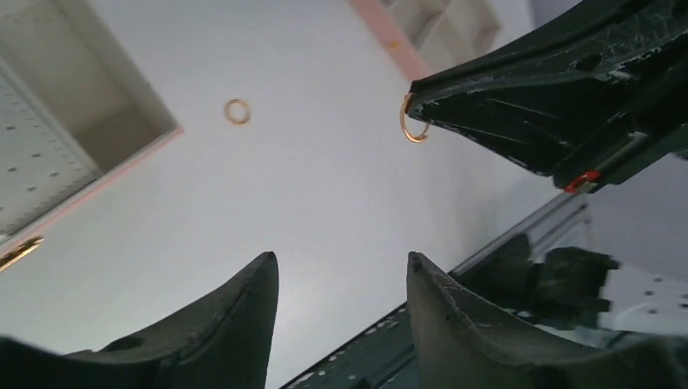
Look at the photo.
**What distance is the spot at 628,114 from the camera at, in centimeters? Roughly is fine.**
18

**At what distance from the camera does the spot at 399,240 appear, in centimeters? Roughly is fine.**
47

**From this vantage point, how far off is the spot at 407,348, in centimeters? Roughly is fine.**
47

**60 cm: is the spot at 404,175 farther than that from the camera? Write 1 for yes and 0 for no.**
0

